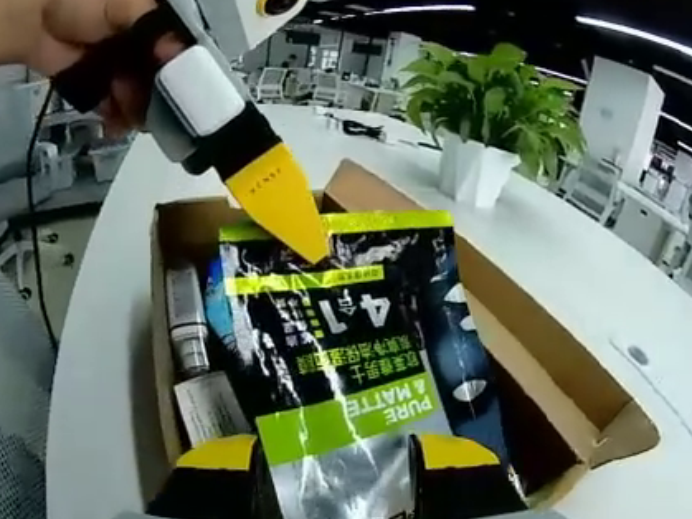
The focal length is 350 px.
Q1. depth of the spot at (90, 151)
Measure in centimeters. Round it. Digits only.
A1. 189

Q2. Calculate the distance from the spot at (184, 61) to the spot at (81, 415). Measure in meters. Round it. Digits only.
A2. 0.23

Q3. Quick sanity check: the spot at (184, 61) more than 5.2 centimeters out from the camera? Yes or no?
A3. yes

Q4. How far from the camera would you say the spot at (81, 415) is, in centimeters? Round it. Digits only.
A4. 17

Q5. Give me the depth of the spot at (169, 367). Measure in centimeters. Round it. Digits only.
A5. 17

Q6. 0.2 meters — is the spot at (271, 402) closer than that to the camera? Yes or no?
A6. yes

